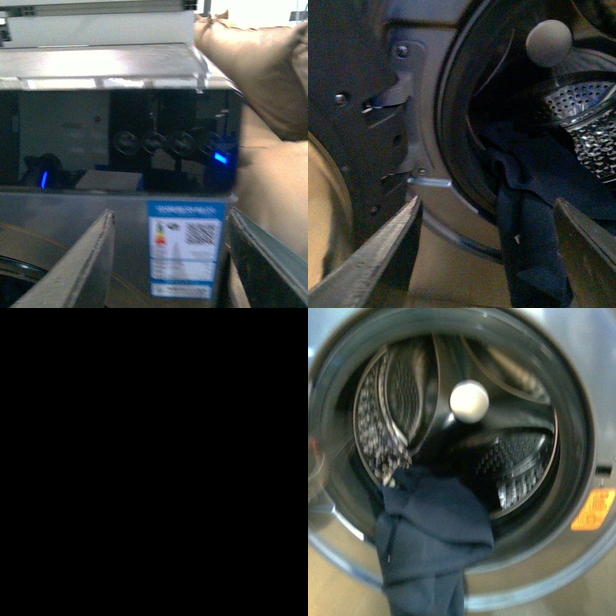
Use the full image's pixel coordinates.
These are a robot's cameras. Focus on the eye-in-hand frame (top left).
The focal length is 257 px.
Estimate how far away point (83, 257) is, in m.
0.071
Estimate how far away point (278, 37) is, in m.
0.498
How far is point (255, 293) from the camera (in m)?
0.082
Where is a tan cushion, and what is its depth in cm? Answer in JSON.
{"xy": [284, 128], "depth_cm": 57.0}
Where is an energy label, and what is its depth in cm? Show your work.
Location: (185, 256)
Endpoints: (149, 248), (220, 251)
Apparent size = sqrt((220 - 149)^2 + (251 - 248)^2) = 71 px
Real size: about 7.0 cm
Depth = focal length * real size / apparent size = 257 * 7.0 / 71 = 25.3 cm
